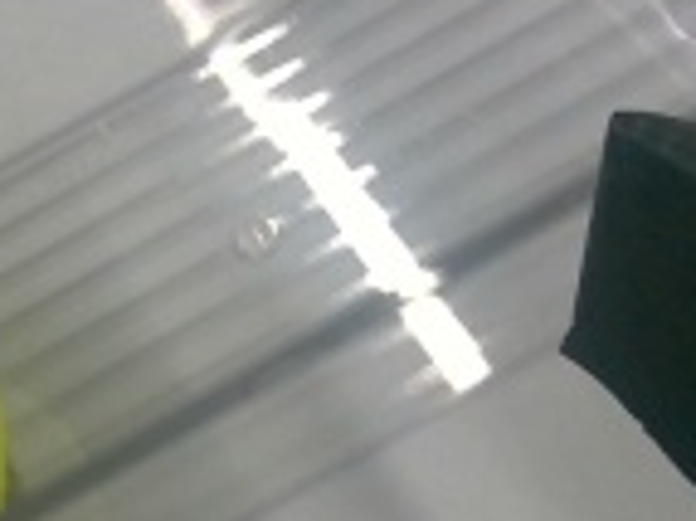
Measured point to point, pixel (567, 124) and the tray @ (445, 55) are 3 centimeters apart.
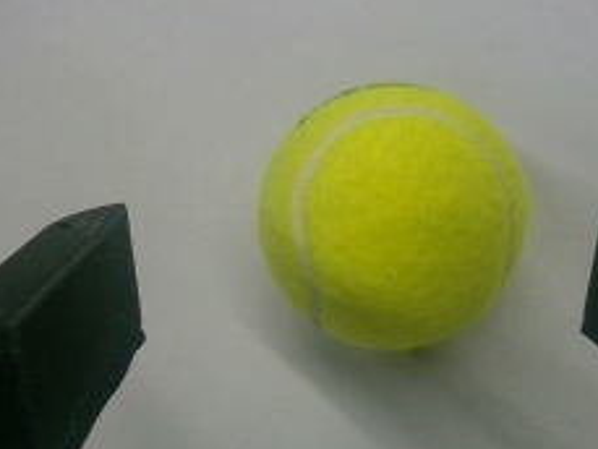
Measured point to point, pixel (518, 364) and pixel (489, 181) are 6 centimeters apart.
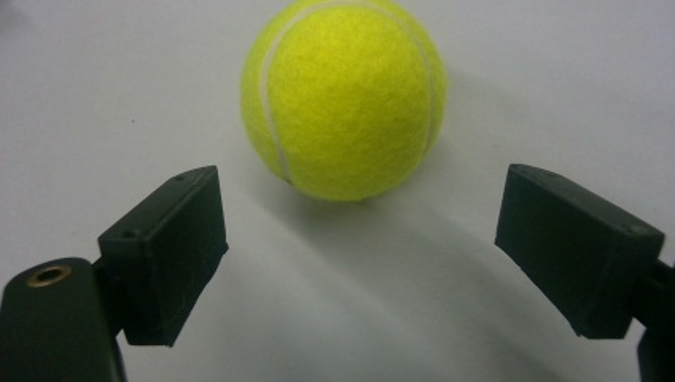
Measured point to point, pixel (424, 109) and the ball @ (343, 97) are 2 centimeters apart.
